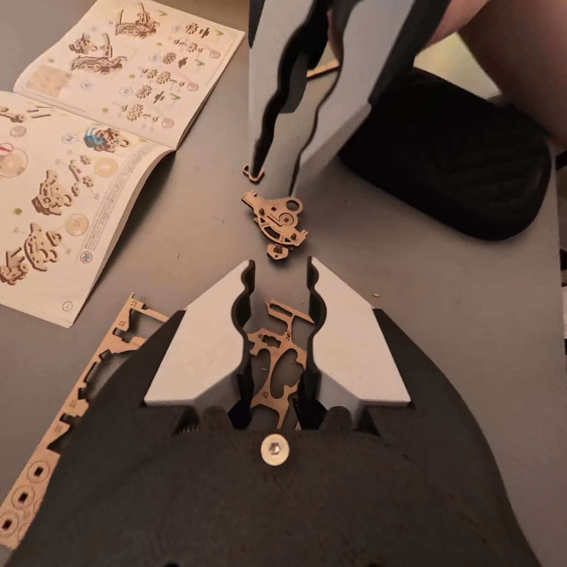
The scene depth at the punched-out wooden sheet at [275, 362] is 6 inches.
The distance from the camera to the grey bench at [399, 290] is 7 inches.
Point [396, 373] is at a depth of 3 inches.
From the lens, point [429, 204] is about 8 inches away.
In this image, the depth of point [110, 266] is roughly 7 inches.
The camera is separated from point [515, 78] by 8 inches.
As for point [251, 96] and point [463, 202], the farther away is point [463, 202].
In this image, the depth of point [519, 374] is roughly 7 inches.
